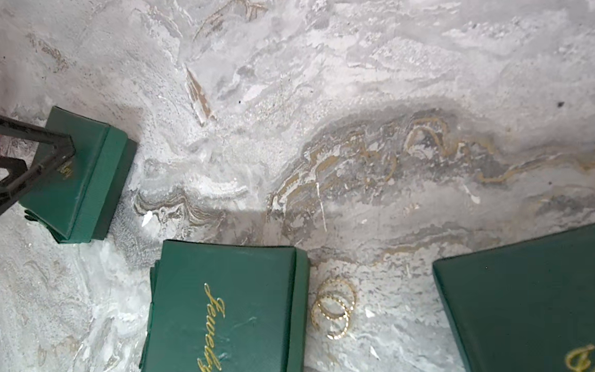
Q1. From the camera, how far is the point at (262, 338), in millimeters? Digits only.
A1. 159

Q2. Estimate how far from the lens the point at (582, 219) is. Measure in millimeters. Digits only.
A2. 161

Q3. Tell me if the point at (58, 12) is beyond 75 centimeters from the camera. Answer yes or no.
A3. no

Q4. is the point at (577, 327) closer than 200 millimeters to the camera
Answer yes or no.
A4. yes

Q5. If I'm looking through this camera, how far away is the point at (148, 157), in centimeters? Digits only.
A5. 26.5

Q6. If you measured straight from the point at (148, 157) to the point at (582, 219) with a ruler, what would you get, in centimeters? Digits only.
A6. 26.0

